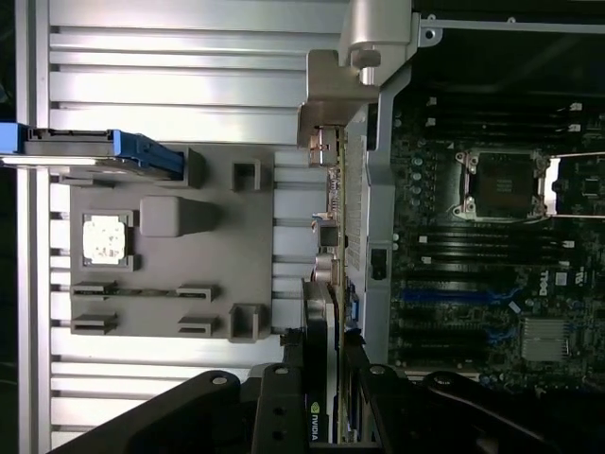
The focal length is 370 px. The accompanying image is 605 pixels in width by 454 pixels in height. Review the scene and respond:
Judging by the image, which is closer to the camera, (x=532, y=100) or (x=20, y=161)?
(x=20, y=161)

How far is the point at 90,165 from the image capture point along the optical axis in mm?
259

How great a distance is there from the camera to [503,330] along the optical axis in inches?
15.27

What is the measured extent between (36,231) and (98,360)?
0.160 metres

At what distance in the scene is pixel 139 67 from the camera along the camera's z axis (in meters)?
0.398

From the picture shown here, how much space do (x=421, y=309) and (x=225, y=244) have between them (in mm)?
218

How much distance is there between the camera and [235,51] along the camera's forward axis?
395 millimetres

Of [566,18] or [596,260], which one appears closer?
[566,18]

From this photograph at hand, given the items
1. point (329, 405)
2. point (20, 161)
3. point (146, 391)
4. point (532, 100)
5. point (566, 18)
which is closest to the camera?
point (329, 405)

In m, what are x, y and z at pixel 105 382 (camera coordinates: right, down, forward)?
(-0.221, 0.170, 0.415)

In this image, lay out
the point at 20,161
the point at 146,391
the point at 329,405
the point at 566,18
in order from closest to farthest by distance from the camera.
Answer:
the point at 329,405 → the point at 566,18 → the point at 20,161 → the point at 146,391

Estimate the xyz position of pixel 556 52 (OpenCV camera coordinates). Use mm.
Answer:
(186, -131, 269)

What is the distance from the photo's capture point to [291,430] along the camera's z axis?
7.6 cm

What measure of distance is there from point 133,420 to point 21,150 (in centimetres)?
24.4

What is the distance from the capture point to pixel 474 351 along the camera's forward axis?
38.9 centimetres

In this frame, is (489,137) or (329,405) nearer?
(329,405)

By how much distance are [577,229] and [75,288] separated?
52.3 cm

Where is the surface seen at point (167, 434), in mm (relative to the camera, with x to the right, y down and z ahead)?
(-30, 45, 82)

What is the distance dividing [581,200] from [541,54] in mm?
184

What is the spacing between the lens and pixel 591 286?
0.387 meters

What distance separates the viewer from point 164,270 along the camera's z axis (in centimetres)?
40.2

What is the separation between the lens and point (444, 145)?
380mm

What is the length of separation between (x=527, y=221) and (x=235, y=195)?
1.005 ft
